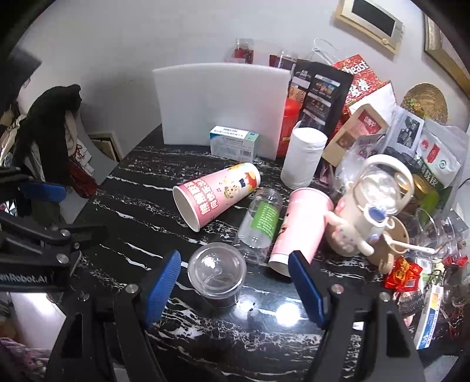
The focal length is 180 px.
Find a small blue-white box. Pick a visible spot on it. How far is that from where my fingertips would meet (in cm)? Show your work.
Where the fingertips would meet: pixel (235, 252), depth ≈ 12.9 cm
Small blue-white box: pixel (233, 144), depth ≈ 44.0 cm
Ahead = object depth − fingertip depth = 44.0 − 12.9 = 31.1 cm
Right of the fingertips ≈ -0.2 cm
Down from the fingertips ≈ -18.4 cm
Total distance = √(ahead² + right² + down²) = √(31.1² + (-0.2)² + (-18.4)²) = 36.1 cm
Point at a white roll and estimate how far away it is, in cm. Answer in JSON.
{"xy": [304, 158], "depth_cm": 34.4}
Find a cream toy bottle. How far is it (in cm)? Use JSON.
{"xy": [373, 205], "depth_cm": 19.2}
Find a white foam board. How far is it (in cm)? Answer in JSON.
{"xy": [220, 108], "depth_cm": 41.1}
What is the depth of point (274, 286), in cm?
27.0
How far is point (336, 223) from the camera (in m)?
0.250
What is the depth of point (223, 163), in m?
0.467
